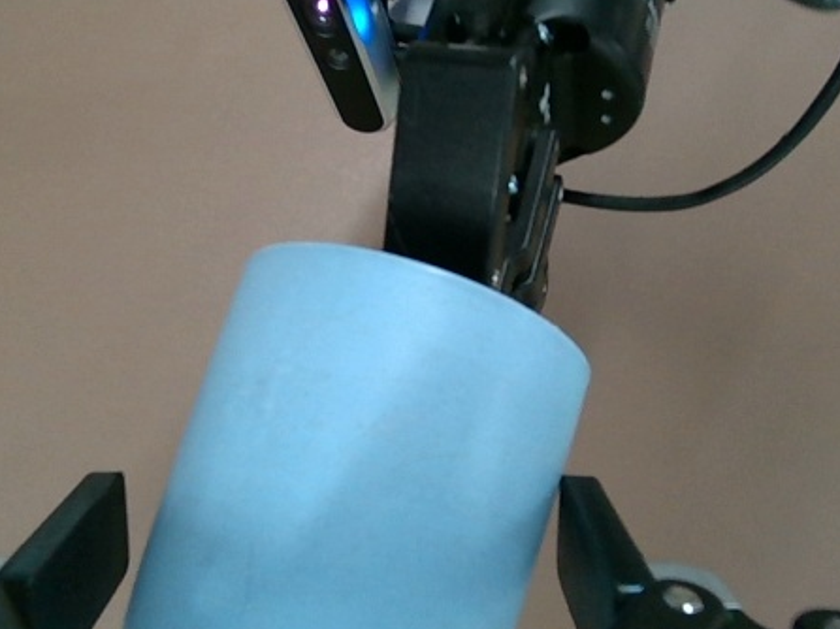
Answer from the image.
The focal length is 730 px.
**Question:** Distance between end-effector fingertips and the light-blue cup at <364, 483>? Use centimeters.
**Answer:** ~4.9 cm

